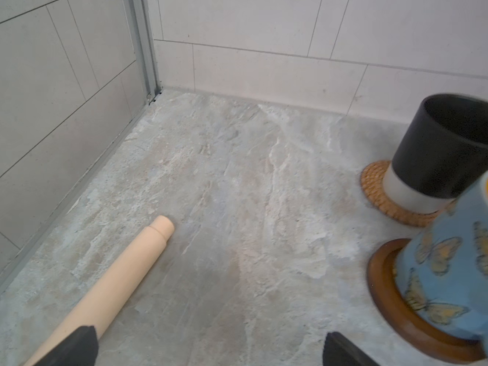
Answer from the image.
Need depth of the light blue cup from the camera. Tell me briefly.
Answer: About 16.8 cm.
